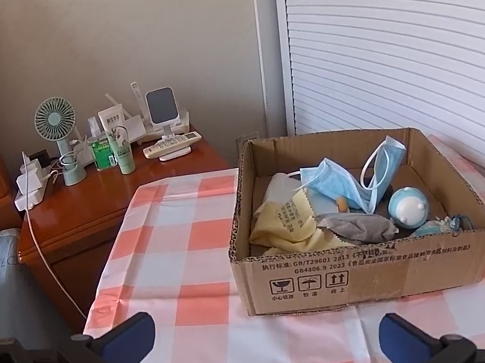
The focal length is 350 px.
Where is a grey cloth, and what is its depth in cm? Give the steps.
Pixel: (362, 227)
Endpoints: (317, 224), (398, 230)
Size in the image = √((398 − 317)² + (230 − 224)²) = 81 px
Actual size ≈ 8.4 cm
Distance from the camera = focal length × actual size / size in the image = 350 × 8.4 / 81 = 36.3 cm
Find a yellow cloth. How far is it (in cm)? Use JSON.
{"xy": [285, 227], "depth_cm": 35.8}
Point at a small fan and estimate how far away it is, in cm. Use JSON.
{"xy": [54, 115], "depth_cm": 63.8}
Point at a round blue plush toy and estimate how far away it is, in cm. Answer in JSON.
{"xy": [408, 206], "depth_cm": 34.6}
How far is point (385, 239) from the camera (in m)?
0.338
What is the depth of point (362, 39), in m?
0.656
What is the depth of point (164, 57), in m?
0.855
